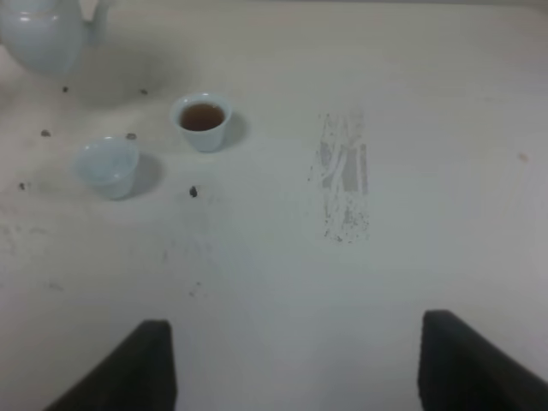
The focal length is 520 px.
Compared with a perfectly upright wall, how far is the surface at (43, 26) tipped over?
approx. 26°
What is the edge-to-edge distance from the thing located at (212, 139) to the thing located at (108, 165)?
approx. 43 mm
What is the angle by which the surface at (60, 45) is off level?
approx. 88°
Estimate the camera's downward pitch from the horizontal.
approx. 51°
